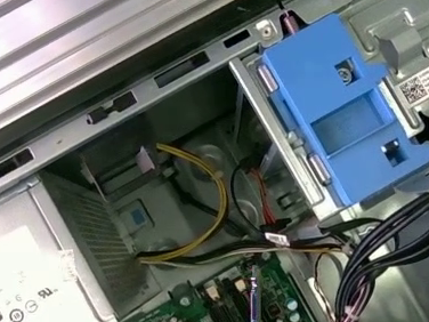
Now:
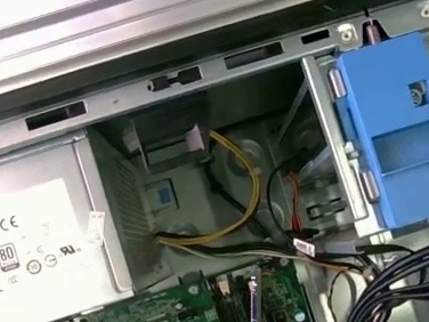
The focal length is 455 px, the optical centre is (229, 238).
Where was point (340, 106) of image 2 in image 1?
[275, 100]
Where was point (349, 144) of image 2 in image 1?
[291, 134]
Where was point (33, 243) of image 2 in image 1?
[11, 293]
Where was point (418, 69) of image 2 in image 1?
[340, 48]
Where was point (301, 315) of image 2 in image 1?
[293, 303]
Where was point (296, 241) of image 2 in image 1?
[268, 235]
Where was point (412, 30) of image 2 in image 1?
[327, 12]
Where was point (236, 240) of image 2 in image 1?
[216, 244]
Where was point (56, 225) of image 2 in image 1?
[29, 271]
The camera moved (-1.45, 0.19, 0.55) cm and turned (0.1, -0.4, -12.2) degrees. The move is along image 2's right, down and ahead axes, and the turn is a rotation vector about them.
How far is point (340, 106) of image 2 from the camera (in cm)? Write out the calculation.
In image 1: (275, 100)
Lens distortion: small
With the camera's turn undone = (275, 100) rotated by (-0.1, 0.4, 12.2) degrees = (306, 114)
Parallax in x = 306 − 340 = -34 px
Pixels from centre = 306 − 229 = 77 px
Depth = (focal length × move right − pixels from centre × move ahead) / parallax = (455 × (-1.45) − 77 × 0.55) / (-34) = (-659.75 − 42.35) / (-34) = -702.1 / (-34) = 20.7 cm
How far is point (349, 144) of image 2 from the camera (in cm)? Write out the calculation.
In image 1: (291, 134)
Lens distortion: small
With the camera's turn undone = (291, 134) rotated by (-0.1, 0.4, 12.2) degrees = (315, 151)
Parallax in x = 315 − 349 = -34 px
Pixels from centre = 315 − 229 = 86 px
Depth = (focal length × move right − pixels from centre × move ahead) / parallax = (455 × (-1.45) − 86 × 0.55) / (-34) = (-659.75 − 47.3) / (-34) = -707.05 / (-34) = 20.8 cm
